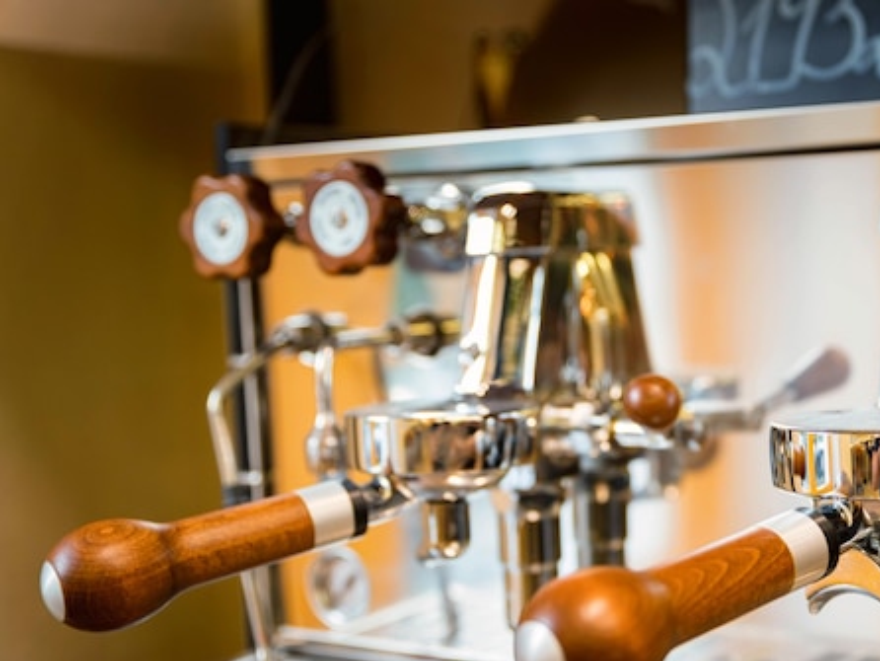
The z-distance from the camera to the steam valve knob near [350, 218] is 120.1 cm.
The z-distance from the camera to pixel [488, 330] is 116.2 cm.
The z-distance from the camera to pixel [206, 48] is 153.8 cm.
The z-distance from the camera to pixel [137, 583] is 101.5 cm.
